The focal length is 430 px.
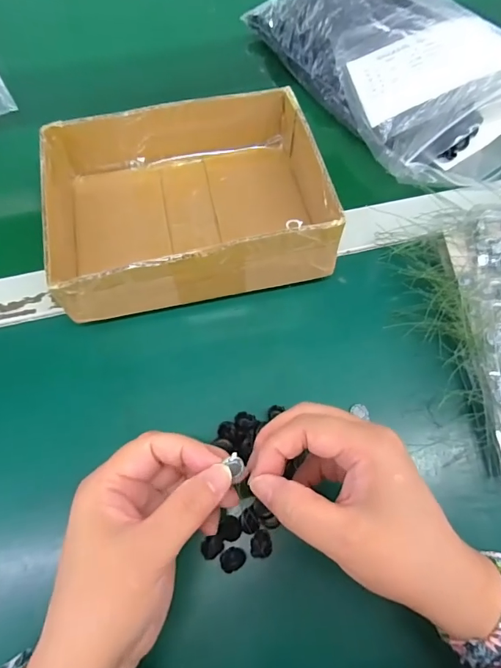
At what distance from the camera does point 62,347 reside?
33.2 centimetres

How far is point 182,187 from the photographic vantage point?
1.268ft

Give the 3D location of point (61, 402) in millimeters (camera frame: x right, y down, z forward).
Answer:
(-140, 51, 324)

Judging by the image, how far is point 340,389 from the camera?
0.33m

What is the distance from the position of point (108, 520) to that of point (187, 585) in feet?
0.43

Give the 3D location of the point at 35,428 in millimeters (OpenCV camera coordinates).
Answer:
(-155, 68, 317)

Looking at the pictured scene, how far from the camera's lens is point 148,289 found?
0.31 m

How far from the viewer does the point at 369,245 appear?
1.177 ft

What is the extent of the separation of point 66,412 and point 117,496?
0.439 feet

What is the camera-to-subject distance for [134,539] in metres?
0.19

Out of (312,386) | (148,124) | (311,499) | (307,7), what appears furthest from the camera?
(307,7)

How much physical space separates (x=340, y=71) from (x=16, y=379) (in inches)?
15.11

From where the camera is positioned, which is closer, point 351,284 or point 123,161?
point 351,284

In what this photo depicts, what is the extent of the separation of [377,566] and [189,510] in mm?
87

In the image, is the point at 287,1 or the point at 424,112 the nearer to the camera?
the point at 424,112

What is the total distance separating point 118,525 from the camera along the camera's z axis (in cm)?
20.0

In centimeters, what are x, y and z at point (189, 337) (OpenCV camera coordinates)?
(-4.7, 0.3, 34.0)

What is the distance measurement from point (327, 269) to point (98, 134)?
21.9 centimetres

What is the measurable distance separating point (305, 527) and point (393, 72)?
0.39 m

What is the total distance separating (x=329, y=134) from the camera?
43.1cm

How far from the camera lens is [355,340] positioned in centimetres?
33.8

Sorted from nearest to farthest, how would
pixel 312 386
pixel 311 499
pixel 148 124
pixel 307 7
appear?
pixel 311 499 → pixel 312 386 → pixel 148 124 → pixel 307 7

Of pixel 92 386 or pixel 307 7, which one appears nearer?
pixel 92 386
